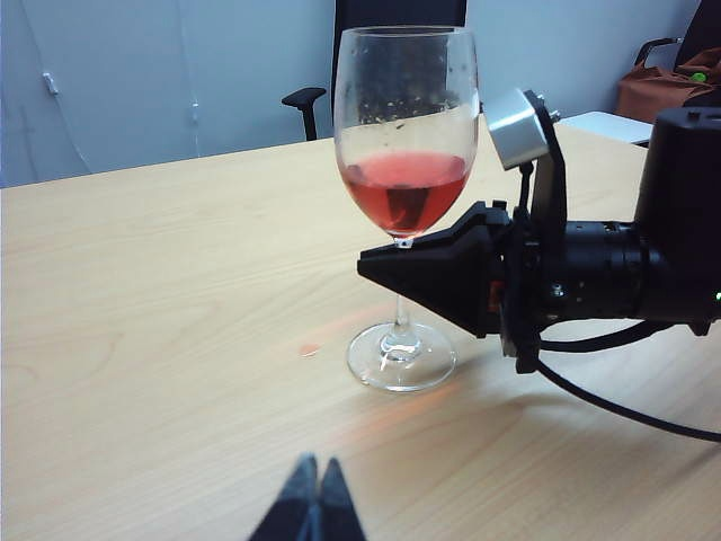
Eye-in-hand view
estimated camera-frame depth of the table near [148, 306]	0.412 m
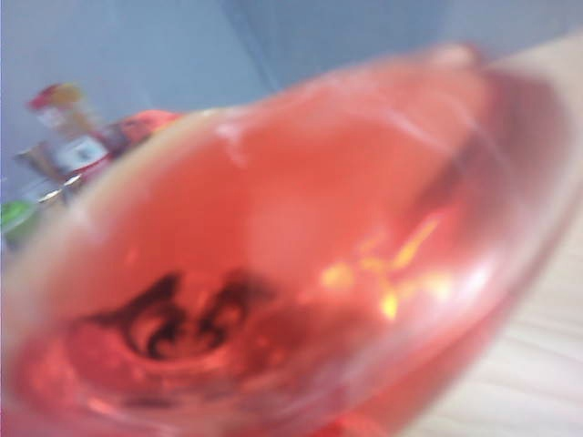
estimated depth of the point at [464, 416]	0.210 m
